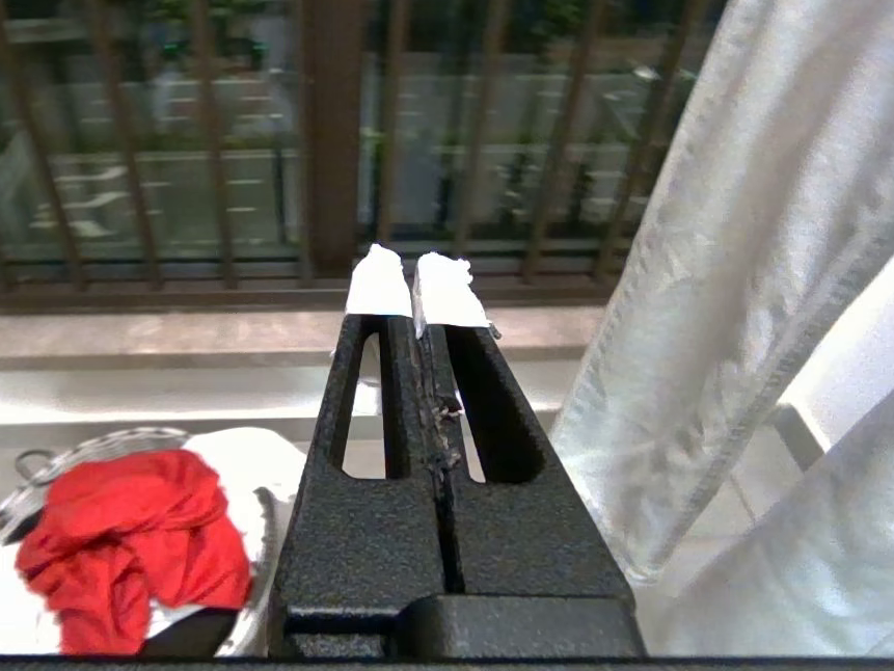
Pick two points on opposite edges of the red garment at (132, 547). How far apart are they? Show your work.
Real size: about 21.6 cm
Edges: (34, 590), (225, 508)
Apparent size = sqrt((225 - 34)^2 + (590 - 508)^2) = 208 px
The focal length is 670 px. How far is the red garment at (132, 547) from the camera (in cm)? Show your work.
Distance from the camera = focal length * real size / apparent size = 670 * 21.6 / 208 = 69.6 cm
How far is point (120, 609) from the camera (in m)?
0.70
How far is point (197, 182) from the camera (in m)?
1.03
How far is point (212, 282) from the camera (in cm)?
114.2
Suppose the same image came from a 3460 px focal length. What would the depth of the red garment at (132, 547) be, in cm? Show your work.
Distance from the camera = focal length * real size / apparent size = 3460 * 21.6 / 208 = 359.3 cm
